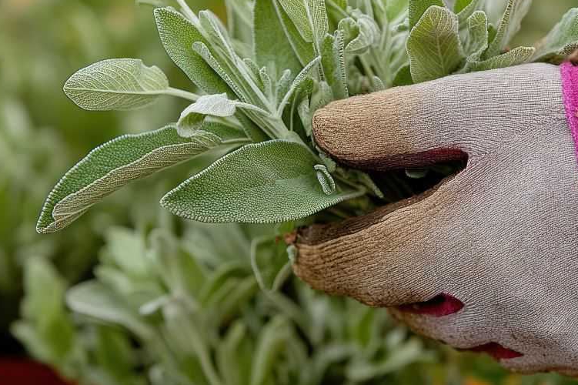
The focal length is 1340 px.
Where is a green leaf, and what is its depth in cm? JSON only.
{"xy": [255, 187], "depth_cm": 50.5}
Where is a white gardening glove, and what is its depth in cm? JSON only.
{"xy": [478, 225], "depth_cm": 51.7}
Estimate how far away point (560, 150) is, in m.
0.51
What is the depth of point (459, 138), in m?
0.52
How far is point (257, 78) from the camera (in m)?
0.53
